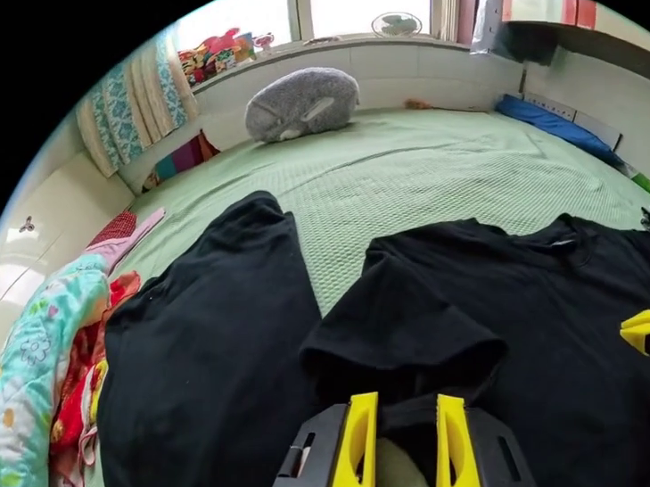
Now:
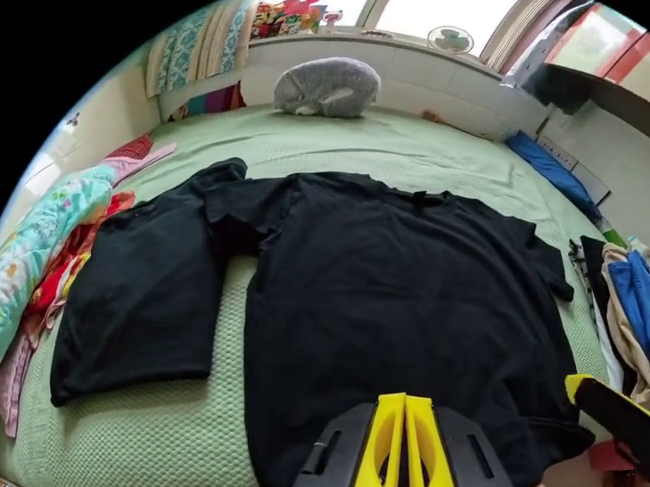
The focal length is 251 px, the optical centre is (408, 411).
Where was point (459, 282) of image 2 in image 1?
[597, 294]
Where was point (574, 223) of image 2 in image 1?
[616, 182]
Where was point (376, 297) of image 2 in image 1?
[542, 339]
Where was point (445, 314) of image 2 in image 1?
[607, 341]
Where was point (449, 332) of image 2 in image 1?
[619, 362]
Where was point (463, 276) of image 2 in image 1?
[596, 286]
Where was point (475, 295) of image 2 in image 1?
[616, 306]
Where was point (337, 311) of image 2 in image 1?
[512, 371]
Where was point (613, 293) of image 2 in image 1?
out of view
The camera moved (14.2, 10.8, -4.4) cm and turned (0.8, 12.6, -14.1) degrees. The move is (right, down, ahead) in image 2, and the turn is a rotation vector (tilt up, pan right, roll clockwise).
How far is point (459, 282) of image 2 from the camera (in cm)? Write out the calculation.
In image 1: (597, 294)
Lens distortion: too large to triangulate
Estimated depth ≈ 35.8 cm
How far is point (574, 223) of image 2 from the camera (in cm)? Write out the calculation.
In image 1: (616, 182)
Lens distortion: too large to triangulate
Estimated depth ≈ 68.8 cm
